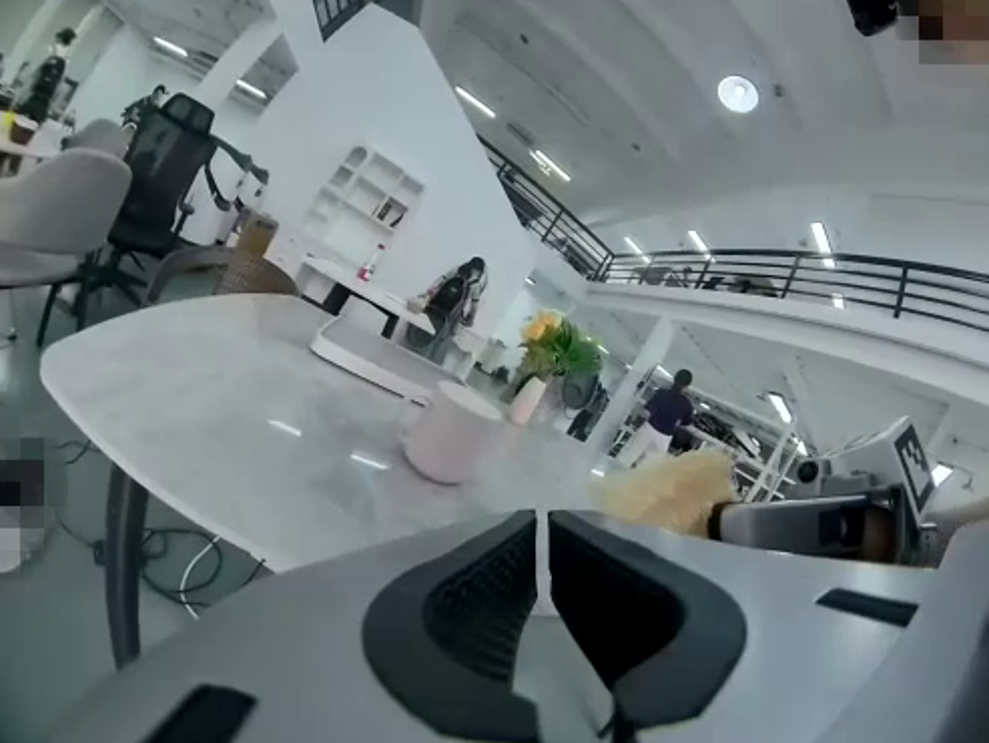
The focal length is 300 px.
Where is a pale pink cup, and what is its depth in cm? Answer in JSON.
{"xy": [456, 434], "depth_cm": 30.4}
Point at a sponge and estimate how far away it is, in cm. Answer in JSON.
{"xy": [669, 492], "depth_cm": 14.3}
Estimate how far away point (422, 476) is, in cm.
29.6
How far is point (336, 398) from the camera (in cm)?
32.6
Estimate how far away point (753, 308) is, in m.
2.915
